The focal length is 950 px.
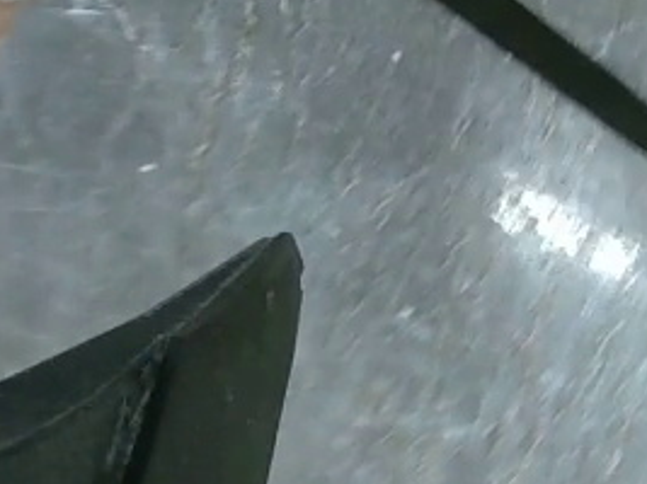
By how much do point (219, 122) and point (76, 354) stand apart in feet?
0.41

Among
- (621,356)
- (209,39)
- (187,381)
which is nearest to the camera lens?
(187,381)

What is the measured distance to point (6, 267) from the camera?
0.24 meters

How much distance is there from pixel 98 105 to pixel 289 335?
9.9cm

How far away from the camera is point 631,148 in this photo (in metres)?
0.22

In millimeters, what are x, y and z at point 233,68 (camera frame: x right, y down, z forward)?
(-20, -39, 219)

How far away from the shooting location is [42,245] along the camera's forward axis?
24.0 cm

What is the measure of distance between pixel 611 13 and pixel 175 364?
0.476 ft

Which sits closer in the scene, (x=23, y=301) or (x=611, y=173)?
(x=611, y=173)

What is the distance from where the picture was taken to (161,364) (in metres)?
0.10

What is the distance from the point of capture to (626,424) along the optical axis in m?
0.25

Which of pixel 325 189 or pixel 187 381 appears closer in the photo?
pixel 187 381

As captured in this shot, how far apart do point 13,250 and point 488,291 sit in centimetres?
11.3

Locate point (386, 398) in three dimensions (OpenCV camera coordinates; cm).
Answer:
(1.7, 4.0, 25.0)

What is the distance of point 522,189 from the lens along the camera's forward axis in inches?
8.81

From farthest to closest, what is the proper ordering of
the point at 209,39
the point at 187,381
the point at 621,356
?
the point at 621,356 > the point at 209,39 > the point at 187,381

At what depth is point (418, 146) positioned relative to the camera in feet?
0.73

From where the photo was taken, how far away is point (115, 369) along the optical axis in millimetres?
99

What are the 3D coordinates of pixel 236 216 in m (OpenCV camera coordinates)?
(-0.020, -0.006, 0.233)

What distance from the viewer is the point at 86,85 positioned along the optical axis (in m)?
0.22

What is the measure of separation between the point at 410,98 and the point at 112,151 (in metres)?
0.07

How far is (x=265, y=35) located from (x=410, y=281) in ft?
0.23

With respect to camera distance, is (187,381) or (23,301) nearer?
(187,381)
